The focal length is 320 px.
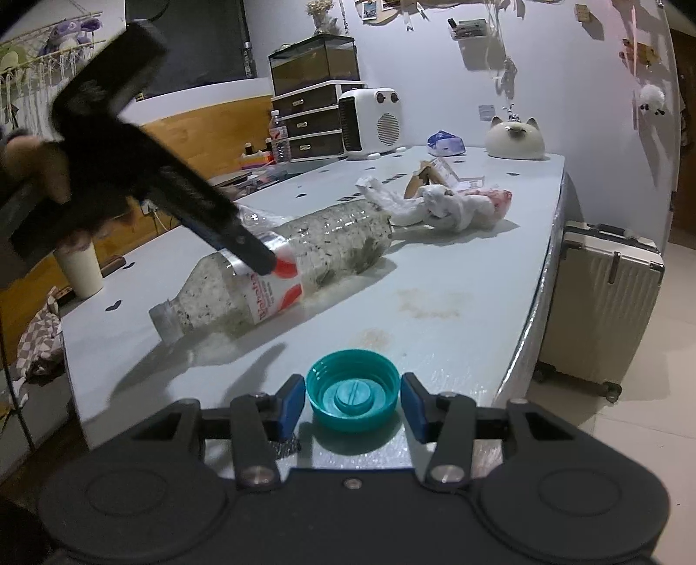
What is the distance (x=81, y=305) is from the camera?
15.06 inches

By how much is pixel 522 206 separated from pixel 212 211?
43.6 cm

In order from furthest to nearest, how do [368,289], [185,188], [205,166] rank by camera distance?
1. [205,166]
2. [368,289]
3. [185,188]

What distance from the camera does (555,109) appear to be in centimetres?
74.8

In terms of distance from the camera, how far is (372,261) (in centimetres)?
32.0

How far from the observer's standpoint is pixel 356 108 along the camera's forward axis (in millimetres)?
850

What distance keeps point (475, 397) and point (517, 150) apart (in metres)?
0.827

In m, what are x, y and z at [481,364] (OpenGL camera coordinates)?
(0.078, -0.039, -0.188)

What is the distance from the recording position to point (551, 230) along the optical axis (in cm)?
34.2

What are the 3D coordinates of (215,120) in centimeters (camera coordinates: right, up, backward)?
(-62.5, 80.8, -117.9)

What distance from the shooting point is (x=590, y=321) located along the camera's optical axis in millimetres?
816

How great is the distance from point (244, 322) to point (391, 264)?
15.4cm

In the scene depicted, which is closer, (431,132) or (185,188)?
(185,188)

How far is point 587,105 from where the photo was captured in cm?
67.0

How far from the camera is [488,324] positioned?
0.221 m

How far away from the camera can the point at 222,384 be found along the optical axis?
0.678 ft

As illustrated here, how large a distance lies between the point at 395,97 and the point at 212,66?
95.0 centimetres

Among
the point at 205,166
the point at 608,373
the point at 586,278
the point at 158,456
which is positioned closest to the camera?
the point at 158,456

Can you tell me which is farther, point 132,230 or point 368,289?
point 132,230

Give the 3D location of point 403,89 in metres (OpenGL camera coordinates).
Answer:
(0.181, 0.803, -1.022)

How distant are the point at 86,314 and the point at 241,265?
13.19 inches

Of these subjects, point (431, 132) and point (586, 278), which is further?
point (431, 132)

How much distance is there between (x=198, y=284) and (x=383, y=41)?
123.6 cm
